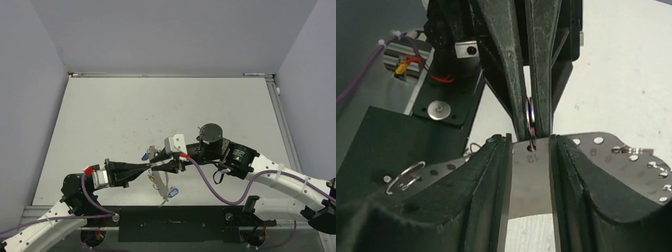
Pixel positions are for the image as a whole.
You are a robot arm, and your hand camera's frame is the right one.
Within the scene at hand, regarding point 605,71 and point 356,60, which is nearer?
point 356,60

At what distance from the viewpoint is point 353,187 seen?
16.80 inches

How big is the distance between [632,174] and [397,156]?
34.7cm

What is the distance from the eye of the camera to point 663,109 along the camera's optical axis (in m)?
0.533

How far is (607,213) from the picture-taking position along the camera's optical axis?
6.7 centimetres

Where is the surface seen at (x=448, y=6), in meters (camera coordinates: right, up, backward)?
(-0.060, 0.130, -0.383)

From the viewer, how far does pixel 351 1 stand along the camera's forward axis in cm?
54.8

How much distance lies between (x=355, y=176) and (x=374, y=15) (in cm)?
25.2

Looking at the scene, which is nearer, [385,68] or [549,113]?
[549,113]

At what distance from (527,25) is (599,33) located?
18.55 inches

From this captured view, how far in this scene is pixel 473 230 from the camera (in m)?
0.076

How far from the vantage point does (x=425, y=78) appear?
0.498m

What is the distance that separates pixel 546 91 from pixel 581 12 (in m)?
0.071

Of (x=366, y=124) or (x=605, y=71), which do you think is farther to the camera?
(x=605, y=71)

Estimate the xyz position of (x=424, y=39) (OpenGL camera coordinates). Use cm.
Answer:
(-11.7, 12.9, -52.9)

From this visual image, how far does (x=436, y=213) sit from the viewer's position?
0.071m

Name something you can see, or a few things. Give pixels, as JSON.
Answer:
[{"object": "band", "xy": [529, 121]}]

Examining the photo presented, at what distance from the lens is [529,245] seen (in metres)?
0.421
